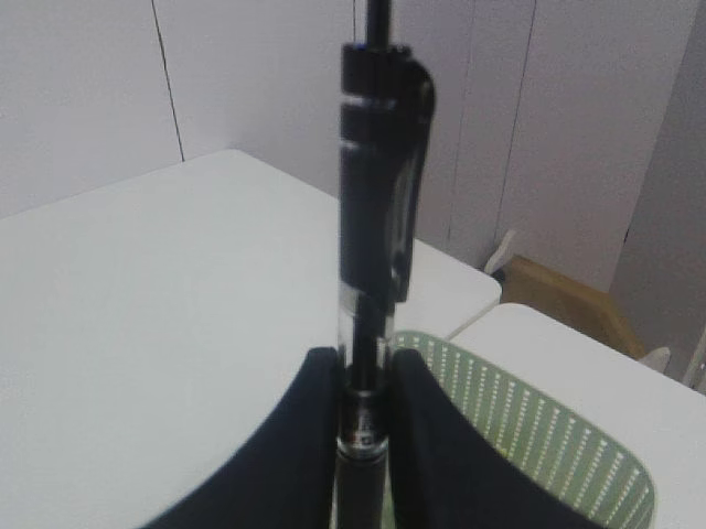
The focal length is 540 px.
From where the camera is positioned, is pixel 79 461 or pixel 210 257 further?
pixel 210 257

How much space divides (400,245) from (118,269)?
64.7 centimetres

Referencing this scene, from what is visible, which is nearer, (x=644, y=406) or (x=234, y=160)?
(x=644, y=406)

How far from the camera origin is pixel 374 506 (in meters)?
0.121

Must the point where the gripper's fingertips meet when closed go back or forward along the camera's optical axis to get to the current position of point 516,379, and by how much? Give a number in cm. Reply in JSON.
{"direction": "forward", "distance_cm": 26.6}

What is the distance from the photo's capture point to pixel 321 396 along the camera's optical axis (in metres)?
0.095

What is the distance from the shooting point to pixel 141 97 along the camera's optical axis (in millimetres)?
846

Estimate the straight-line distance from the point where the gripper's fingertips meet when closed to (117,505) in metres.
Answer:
0.377

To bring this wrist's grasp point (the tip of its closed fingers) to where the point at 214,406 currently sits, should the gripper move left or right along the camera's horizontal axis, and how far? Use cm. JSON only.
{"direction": "left", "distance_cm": 12.7}

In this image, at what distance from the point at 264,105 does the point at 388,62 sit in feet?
3.163

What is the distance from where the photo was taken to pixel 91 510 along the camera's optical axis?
0.406 m

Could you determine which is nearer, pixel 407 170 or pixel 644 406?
pixel 407 170

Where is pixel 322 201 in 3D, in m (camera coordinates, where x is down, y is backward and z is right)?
(-0.068, -0.812, -0.046)

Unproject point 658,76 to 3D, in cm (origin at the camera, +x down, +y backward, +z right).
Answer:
(-39.9, -128.4, 71.4)

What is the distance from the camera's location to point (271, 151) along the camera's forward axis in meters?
1.057

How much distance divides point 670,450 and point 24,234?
78.5cm

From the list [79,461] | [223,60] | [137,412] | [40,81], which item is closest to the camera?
[79,461]

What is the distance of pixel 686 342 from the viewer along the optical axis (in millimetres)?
1227

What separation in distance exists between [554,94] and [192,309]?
1.242 m

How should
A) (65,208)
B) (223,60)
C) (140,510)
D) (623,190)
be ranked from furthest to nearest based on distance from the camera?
(623,190) → (223,60) → (65,208) → (140,510)

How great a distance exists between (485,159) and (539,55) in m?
0.314

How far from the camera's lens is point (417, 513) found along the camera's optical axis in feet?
0.273

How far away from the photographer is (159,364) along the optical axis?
0.534 meters

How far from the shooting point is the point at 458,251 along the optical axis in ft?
5.739

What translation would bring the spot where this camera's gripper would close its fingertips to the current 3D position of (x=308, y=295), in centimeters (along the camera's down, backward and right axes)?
(2.5, -50.0, -5.4)

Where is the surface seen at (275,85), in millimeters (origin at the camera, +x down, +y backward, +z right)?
(-297, -1002, -144)

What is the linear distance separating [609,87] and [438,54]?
0.455m
